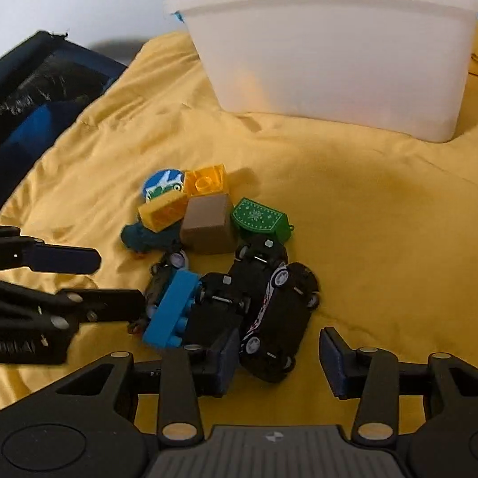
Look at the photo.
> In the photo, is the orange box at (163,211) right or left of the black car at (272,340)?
Left.
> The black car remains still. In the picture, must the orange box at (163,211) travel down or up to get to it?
Down.
